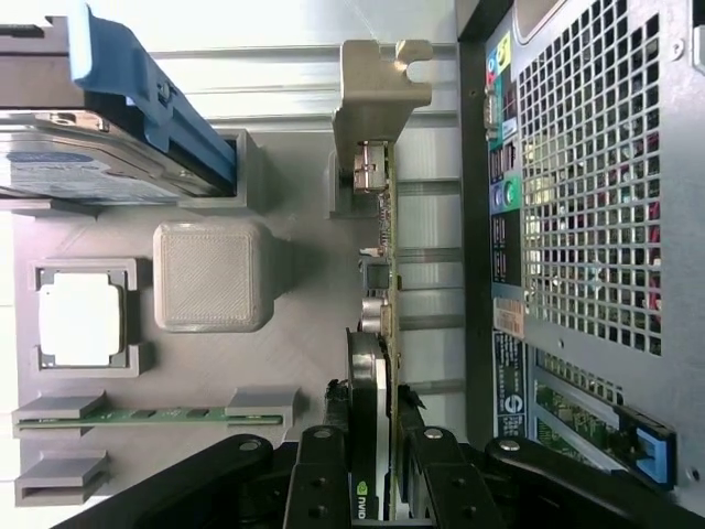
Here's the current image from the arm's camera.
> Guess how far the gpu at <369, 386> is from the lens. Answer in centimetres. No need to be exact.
Looking through the camera, the gpu at <369, 386> is about 13 centimetres away.
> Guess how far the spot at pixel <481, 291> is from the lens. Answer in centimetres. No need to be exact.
Looking through the camera, the spot at pixel <481, 291> is about 24 centimetres away.
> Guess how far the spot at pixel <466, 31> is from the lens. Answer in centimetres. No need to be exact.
Looking through the camera, the spot at pixel <466, 31> is about 23 centimetres away.
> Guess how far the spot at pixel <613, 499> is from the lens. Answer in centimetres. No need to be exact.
Looking through the camera, the spot at pixel <613, 499> is about 8 centimetres away.
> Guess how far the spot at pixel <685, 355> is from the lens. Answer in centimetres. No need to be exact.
Looking through the camera, the spot at pixel <685, 355> is about 11 centimetres away.
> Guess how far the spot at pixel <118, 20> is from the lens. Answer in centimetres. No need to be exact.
Looking through the camera, the spot at pixel <118, 20> is about 25 centimetres away.
